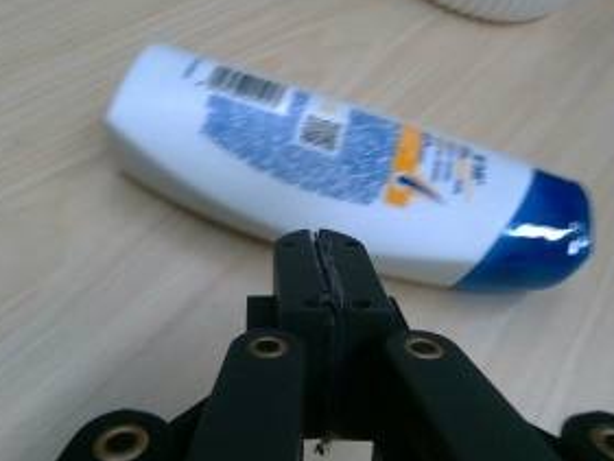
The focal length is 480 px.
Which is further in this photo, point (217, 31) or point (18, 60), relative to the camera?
point (217, 31)

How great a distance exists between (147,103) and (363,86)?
11.9 cm

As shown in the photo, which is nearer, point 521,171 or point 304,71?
point 521,171

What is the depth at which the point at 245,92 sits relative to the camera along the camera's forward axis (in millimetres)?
163

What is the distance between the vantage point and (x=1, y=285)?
146 mm

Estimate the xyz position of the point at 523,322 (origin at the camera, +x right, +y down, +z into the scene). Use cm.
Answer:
(8.1, 3.5, 18.3)

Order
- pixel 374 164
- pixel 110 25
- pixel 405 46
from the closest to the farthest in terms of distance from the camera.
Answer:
pixel 374 164 < pixel 110 25 < pixel 405 46

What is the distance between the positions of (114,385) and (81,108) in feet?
0.386

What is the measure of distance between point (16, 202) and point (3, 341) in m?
0.053

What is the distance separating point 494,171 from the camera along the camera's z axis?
0.555 ft

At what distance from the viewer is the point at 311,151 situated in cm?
15.9

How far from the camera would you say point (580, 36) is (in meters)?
0.307

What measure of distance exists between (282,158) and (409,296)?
7.0cm

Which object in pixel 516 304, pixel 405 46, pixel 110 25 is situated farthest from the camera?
pixel 405 46

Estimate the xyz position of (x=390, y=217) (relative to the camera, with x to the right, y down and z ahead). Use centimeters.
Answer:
(2.7, -0.4, 15.7)

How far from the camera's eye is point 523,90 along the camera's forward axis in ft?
0.865

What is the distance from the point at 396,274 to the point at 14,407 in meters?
0.127

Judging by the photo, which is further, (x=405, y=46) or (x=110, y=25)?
(x=405, y=46)

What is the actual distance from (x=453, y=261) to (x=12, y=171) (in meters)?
0.162

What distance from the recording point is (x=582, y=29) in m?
0.312

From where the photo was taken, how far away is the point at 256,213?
0.512 feet

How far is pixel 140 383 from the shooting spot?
14.1 centimetres

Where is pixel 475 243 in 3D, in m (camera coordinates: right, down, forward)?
(0.055, 0.004, 0.161)
